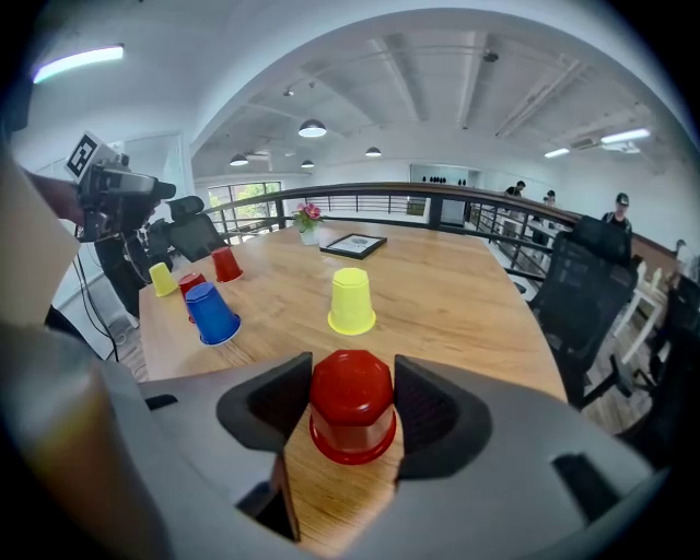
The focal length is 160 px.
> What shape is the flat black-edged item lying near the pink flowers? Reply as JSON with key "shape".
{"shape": "rectangular"}
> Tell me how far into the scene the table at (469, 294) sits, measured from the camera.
Approximately 0.30 m
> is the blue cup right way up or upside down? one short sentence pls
The blue cup is upside down.
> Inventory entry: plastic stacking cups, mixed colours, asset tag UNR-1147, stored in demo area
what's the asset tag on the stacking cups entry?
UNR-1147
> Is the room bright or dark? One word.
Bright
